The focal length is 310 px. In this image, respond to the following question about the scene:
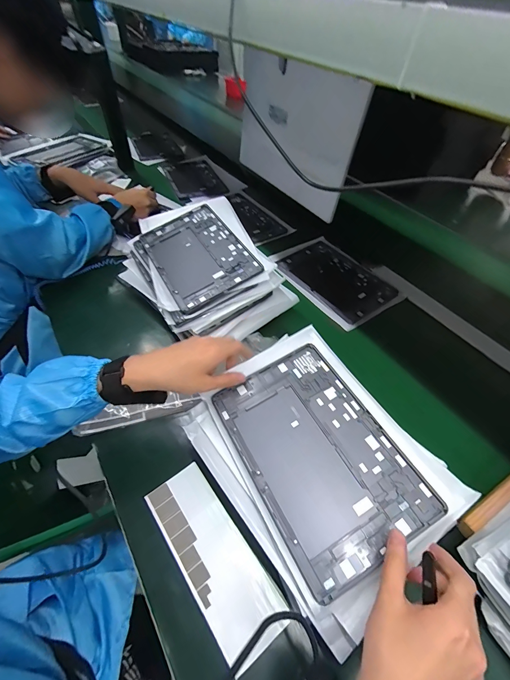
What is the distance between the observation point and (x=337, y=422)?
1.319 feet

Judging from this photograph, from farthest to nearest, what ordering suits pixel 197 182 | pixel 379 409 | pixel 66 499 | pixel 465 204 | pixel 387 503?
pixel 465 204 > pixel 197 182 > pixel 66 499 > pixel 379 409 > pixel 387 503

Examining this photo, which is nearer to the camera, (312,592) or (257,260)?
(312,592)

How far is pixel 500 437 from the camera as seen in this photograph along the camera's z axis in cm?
65.6

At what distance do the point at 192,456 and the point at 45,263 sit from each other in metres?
0.51

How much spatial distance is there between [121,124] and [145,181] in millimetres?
183

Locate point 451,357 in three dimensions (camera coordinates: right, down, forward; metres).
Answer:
(0.445, 0.040, 0.711)

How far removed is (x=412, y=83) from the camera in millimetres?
274

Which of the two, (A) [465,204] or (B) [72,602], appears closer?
(B) [72,602]

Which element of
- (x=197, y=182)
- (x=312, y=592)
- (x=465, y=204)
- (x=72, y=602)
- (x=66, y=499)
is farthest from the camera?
(x=465, y=204)

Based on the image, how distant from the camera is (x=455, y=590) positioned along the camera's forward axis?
0.27 meters

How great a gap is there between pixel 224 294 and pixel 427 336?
19.20 inches

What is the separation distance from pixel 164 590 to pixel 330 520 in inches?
8.74

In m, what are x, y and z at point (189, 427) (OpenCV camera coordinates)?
(-0.086, 0.116, 0.417)

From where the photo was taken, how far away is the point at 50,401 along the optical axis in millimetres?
339

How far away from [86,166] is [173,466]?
39.02 inches

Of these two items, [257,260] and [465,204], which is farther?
[465,204]

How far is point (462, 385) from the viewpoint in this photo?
0.70m

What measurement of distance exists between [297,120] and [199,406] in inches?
27.26

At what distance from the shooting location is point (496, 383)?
0.67m

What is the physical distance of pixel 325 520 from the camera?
346mm

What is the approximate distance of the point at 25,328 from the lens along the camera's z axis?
686mm

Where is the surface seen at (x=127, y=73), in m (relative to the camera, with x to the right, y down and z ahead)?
(-0.863, -1.800, 2.122)
